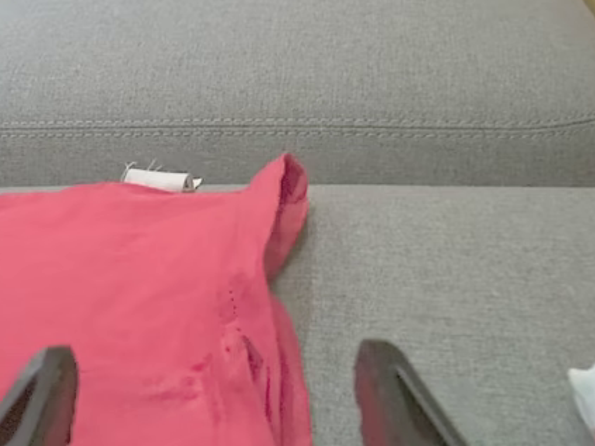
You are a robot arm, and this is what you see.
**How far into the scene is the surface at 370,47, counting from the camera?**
It's roughly 46 cm from the lens.

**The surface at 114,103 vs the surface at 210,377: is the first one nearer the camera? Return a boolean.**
False

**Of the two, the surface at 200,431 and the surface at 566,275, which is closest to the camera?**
That would be the surface at 200,431.

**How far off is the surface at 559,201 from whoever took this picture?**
About 29 cm from the camera.

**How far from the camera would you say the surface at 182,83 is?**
It's about 45 cm away.

